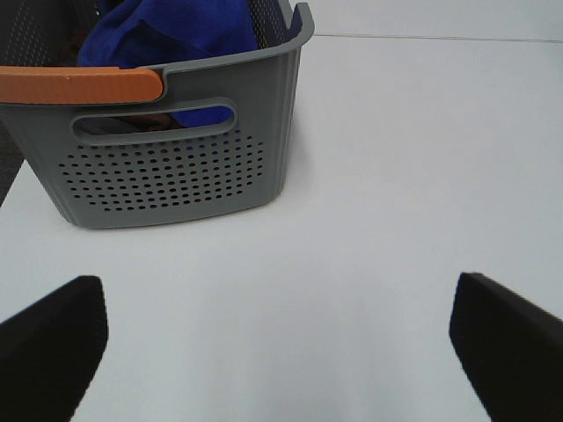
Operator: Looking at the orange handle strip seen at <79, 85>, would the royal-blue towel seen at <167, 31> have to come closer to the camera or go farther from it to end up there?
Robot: closer
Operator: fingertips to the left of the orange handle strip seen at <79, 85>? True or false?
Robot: false
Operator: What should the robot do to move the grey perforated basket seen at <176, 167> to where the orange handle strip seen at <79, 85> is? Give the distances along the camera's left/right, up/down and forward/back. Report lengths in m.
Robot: 0.043 m left, 0.050 m up, 0.087 m back
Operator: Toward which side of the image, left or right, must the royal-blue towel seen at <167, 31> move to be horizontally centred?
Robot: right
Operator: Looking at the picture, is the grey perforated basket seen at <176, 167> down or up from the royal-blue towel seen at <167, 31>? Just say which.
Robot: down
